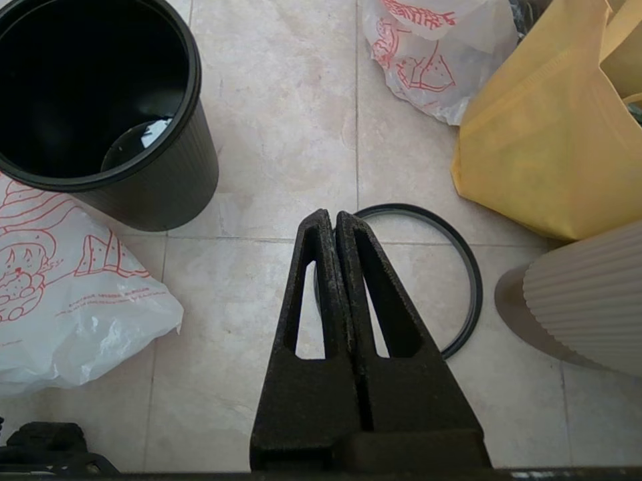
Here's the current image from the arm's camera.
floor (x, y)	[272, 99]
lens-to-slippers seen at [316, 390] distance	No slippers in view.
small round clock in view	No.
point [372, 198] depth estimate	70 centimeters.
